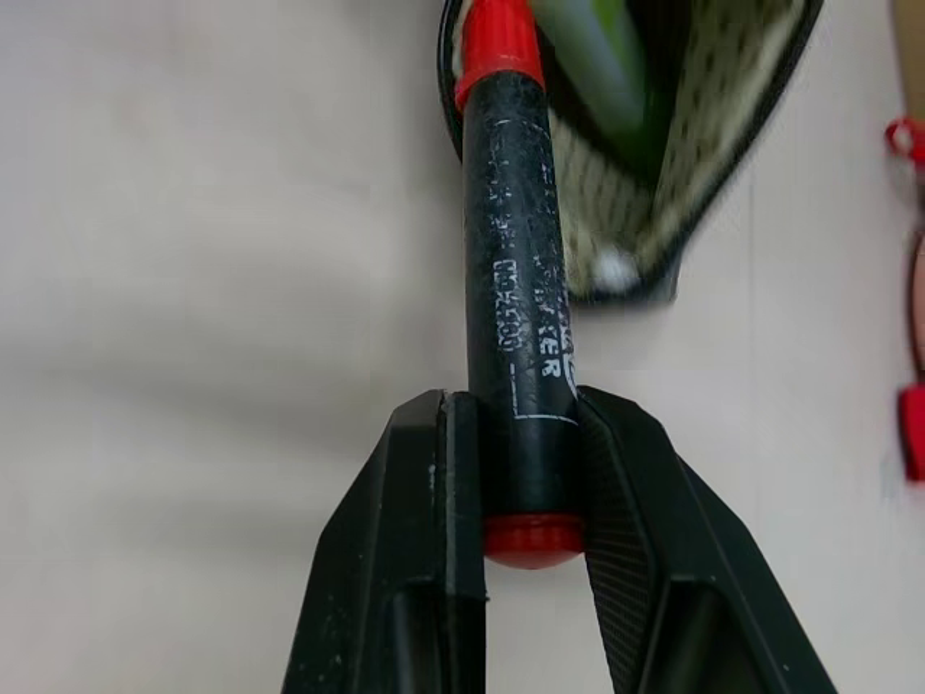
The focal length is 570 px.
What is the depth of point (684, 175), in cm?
15.1
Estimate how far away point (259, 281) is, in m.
0.14
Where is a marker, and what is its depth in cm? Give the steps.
Location: (515, 288)
Endpoints: (465, 286), (563, 280)
Apparent span = √((563 - 465)² + (286 - 280)²) = 98 px
Actual span ≈ 1.7 cm
Depth = focal length × actual span / apparent span = 570 × 1.7 / 98 = 9.9 cm
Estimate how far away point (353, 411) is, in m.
0.15
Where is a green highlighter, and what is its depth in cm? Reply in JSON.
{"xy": [593, 60], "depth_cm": 15.5}
